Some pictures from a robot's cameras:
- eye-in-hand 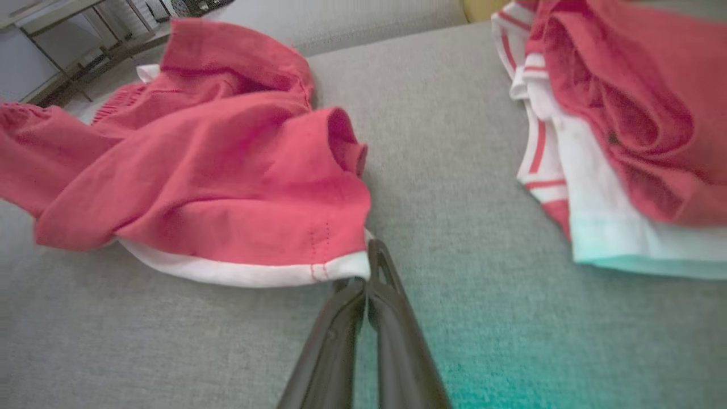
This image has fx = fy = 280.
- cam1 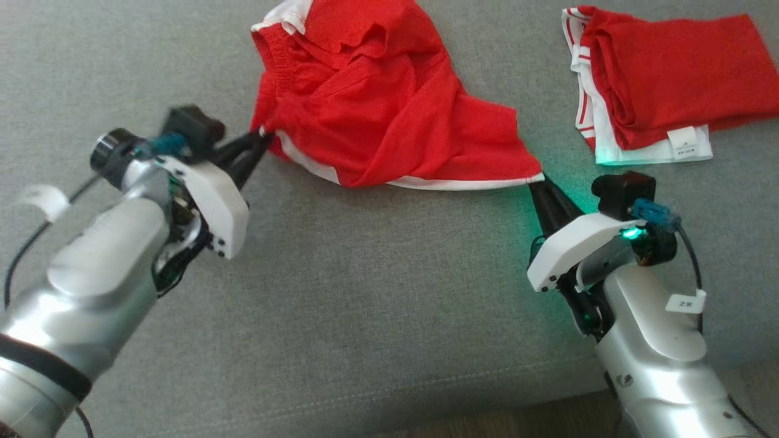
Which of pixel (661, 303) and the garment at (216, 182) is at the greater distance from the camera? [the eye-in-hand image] The garment at (216, 182).
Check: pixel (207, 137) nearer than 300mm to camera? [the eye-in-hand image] Yes.
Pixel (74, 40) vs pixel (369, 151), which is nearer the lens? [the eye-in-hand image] Pixel (369, 151).
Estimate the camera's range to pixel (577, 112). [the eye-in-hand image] 125mm.
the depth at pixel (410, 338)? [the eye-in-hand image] 64mm.
